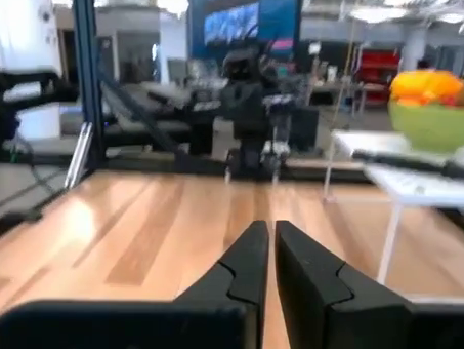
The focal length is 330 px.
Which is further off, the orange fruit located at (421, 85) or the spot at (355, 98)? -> the spot at (355, 98)
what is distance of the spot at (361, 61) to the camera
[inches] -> ~176.4 inches
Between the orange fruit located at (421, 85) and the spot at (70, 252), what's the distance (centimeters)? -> ~54.5 centimeters
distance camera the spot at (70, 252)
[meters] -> ~0.451 meters
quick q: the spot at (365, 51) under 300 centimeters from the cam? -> nope
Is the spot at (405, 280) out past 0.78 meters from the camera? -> nope
